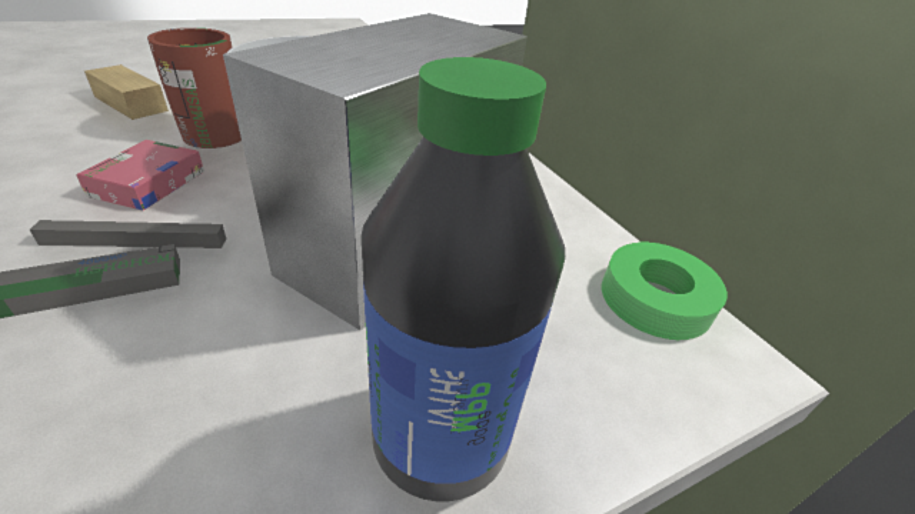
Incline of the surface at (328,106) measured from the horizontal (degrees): 90
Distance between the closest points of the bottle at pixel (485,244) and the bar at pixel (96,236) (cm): 15.3
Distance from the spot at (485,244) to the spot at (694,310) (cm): 18.8
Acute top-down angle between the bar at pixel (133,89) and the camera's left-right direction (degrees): 37
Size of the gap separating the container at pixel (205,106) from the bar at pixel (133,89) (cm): 4.8
